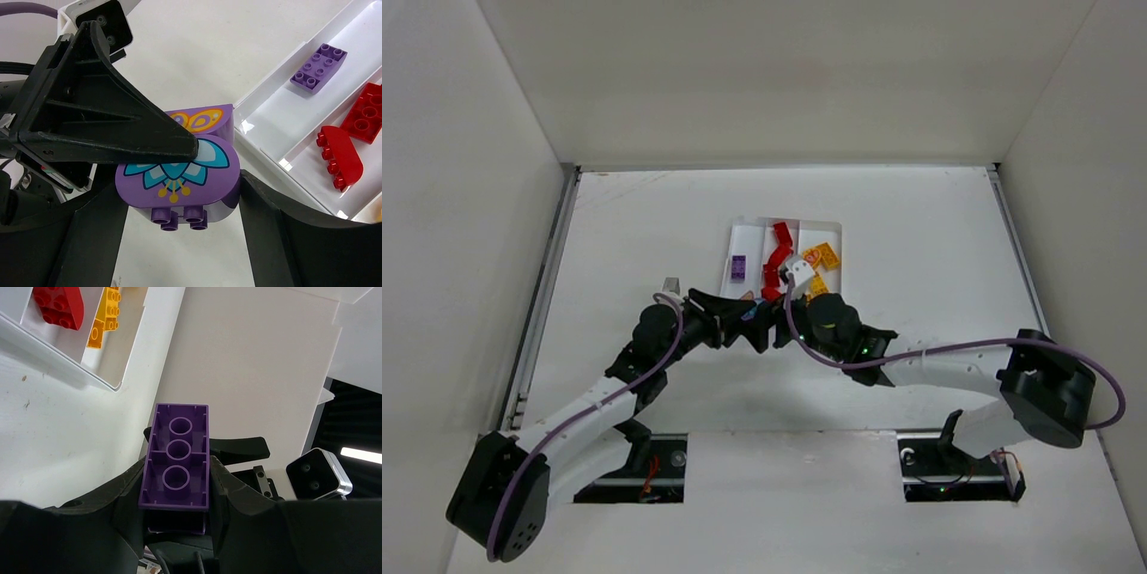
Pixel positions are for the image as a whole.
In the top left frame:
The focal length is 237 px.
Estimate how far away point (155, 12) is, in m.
0.49
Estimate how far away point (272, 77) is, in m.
0.28
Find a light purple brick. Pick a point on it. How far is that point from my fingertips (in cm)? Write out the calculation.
Where the fingertips would meet: pixel (183, 175), depth ≈ 14.9 cm
Light purple brick: pixel (318, 67), depth ≈ 27.7 cm
Forward = object depth - fingertip depth = 27.7 - 14.9 = 12.8 cm
Right of the fingertips ≈ 15.5 cm
Down from the fingertips ≈ -11.1 cm
Straight-line distance = sqrt(forward^2 + right^2 + down^2) = sqrt(12.8^2 + 15.5^2 + (-11.1)^2) = 23.0 cm
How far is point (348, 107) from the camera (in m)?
0.26
